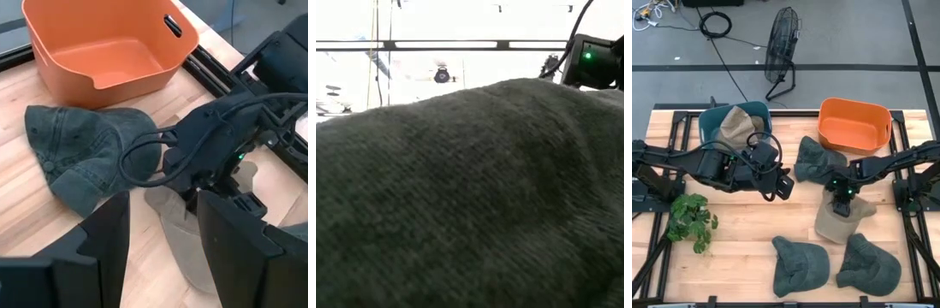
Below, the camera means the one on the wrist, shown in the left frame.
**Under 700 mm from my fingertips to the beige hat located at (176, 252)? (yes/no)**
yes

